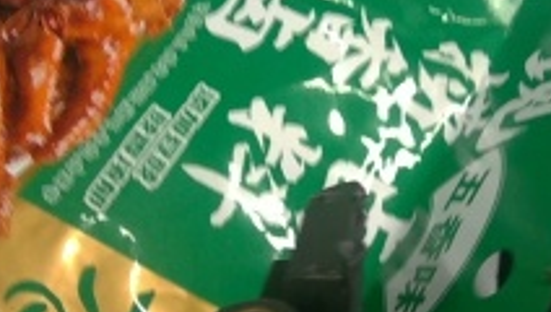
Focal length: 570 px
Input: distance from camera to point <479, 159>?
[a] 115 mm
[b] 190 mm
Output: a
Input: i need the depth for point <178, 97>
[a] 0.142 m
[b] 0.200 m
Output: a
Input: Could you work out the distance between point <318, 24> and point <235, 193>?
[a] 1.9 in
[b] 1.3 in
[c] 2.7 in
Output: a
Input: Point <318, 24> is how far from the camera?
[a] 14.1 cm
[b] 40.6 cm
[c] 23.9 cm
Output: a
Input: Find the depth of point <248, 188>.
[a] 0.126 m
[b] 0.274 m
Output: a
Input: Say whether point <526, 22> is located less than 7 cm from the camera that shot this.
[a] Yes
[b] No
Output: b
